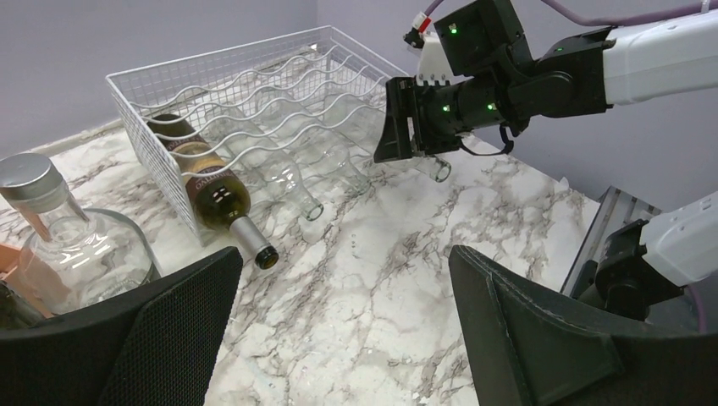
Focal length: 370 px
Q1. If a visual-servo error is the wine bottle @ column 218, row 194's pixel position minus the silver cap @ column 30, row 178's, does the x part of that error point left or right?
A1. right

Q2. Which of the wine bottle @ column 218, row 194 or the silver cap @ column 30, row 178 could the wrist camera touch with a shorter straight move?
A2. the silver cap

Q3. Suppose the image is cut in two down the middle and only the right piece is saved. Is the silver cap @ column 30, row 178 in the saved piece?
A3. no

Q4. In a left-right flipped copy of this image, is the wine bottle @ column 218, row 194 to the left or right of the gripper?
A4. right

